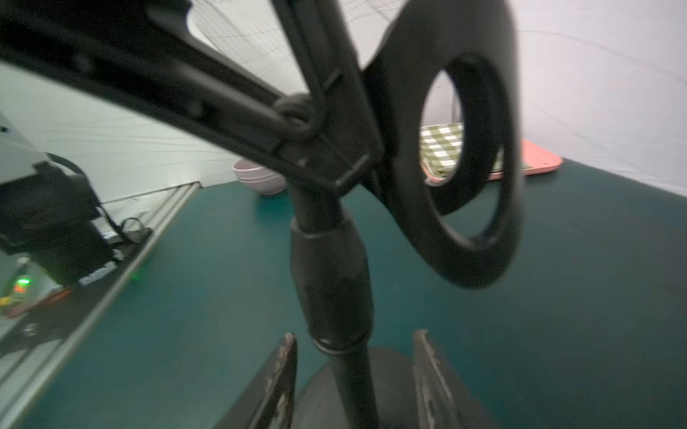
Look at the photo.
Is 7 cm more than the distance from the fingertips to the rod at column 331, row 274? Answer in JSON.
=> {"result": true}
